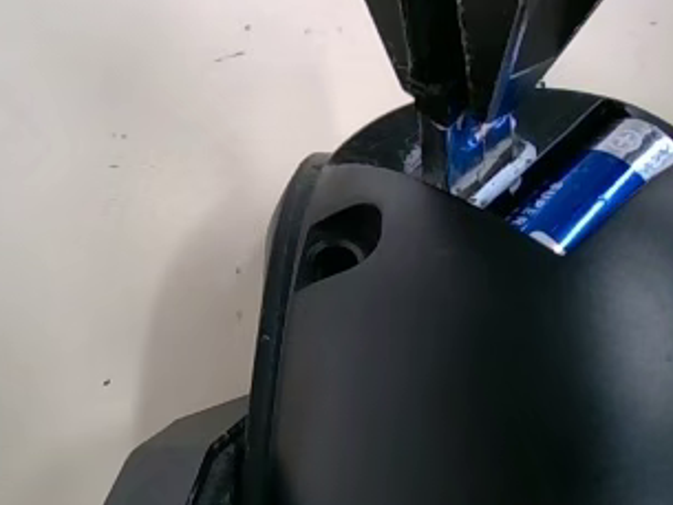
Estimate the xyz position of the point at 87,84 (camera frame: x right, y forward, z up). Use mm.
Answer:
(-37, 140, 25)

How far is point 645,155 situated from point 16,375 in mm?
79

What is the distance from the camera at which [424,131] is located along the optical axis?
0.310 feet

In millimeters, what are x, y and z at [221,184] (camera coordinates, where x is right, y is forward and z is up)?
(-16, 128, 9)

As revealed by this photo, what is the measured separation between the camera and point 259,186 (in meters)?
0.128

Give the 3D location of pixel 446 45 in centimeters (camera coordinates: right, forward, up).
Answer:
(1.1, 9.0, 2.1)

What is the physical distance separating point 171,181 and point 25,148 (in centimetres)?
2.2

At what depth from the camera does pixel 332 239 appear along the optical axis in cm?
9.2

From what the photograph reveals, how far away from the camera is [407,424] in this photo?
76 mm

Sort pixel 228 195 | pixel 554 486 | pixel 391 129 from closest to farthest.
1. pixel 554 486
2. pixel 391 129
3. pixel 228 195

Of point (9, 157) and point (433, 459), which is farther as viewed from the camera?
point (9, 157)

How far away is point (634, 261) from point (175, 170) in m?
0.071

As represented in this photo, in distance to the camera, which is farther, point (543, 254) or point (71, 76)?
point (71, 76)

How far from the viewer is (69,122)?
0.136 meters

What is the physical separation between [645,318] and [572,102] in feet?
0.091

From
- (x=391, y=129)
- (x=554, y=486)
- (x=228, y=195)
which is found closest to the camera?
(x=554, y=486)

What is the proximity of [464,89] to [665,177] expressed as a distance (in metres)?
0.023

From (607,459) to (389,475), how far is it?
0.062ft

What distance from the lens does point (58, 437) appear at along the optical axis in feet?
0.350

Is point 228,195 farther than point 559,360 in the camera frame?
Yes

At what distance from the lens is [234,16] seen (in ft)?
0.484

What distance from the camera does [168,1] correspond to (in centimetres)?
15.0

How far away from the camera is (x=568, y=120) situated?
9.4 centimetres
